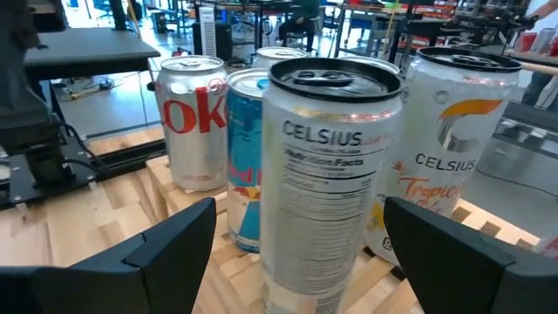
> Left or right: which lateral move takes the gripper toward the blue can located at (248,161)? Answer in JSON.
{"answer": "left"}
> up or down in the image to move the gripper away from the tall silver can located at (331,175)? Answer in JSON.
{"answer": "down"}
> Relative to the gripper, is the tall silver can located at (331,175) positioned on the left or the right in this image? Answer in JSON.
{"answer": "right"}
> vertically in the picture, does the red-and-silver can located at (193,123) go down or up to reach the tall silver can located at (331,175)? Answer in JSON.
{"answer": "down"}
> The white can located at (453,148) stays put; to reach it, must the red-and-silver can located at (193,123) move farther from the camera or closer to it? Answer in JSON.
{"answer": "closer"}
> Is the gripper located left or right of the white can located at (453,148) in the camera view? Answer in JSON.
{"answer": "left"}
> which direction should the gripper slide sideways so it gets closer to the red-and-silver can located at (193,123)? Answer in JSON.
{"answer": "left"}
